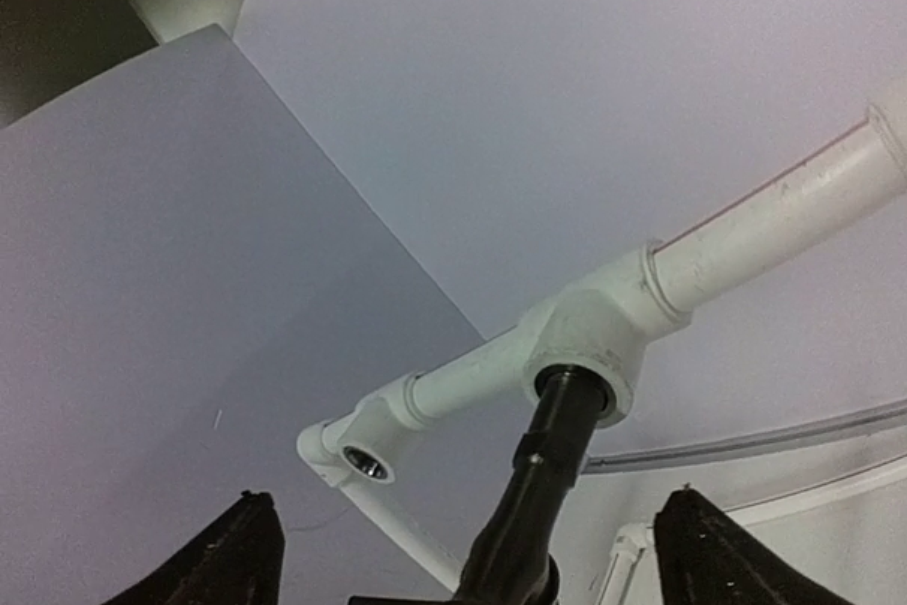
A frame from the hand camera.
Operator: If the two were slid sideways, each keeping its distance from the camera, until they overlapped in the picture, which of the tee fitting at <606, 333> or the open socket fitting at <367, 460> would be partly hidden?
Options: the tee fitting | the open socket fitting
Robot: the open socket fitting
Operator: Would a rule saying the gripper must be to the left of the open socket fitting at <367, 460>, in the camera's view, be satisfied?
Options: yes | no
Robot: no
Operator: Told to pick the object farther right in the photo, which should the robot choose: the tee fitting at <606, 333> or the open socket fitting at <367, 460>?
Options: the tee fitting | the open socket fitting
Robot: the tee fitting
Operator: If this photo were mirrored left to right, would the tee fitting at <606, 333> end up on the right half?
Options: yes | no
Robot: no
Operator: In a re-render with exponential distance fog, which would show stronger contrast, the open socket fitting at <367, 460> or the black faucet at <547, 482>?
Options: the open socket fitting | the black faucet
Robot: the black faucet
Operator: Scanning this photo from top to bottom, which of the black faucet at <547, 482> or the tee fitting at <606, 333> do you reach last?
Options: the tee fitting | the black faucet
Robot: the black faucet
